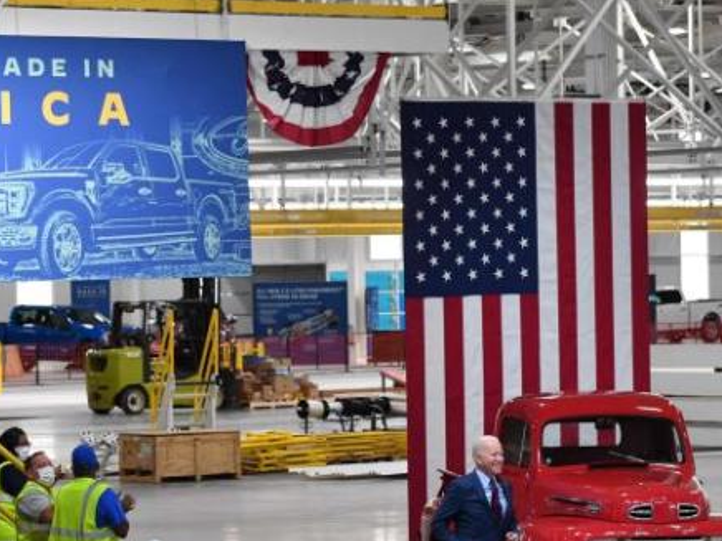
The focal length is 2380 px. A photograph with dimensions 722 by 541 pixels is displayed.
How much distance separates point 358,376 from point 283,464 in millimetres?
26759

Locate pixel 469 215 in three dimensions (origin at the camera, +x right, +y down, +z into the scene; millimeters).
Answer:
(1039, -524, 22835)

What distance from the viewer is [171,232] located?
20.8 metres

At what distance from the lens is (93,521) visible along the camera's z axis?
15701mm

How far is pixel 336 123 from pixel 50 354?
45458 millimetres

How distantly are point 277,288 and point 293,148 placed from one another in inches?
799

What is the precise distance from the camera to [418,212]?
22658 millimetres

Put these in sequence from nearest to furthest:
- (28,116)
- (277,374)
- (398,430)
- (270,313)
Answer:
1. (28,116)
2. (398,430)
3. (277,374)
4. (270,313)

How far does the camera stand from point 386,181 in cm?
4724

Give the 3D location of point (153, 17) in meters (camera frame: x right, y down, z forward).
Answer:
(-1.77, -2.16, 20.52)

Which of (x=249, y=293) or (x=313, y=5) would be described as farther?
(x=249, y=293)

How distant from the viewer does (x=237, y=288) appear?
78.1m

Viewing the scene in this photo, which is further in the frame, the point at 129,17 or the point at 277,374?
the point at 277,374

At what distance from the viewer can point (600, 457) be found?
1848cm

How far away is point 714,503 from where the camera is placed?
2836cm

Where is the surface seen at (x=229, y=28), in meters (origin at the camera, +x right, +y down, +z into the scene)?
(-1.14, -2.10, 20.85)

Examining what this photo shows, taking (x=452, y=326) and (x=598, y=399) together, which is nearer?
(x=598, y=399)

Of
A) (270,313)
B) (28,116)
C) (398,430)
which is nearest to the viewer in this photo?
(28,116)

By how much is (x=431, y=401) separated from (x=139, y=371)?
2646cm

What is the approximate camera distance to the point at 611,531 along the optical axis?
670 inches

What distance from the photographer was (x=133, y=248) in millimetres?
20700

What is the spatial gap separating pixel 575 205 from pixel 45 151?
5.55 meters

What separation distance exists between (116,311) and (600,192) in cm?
2849
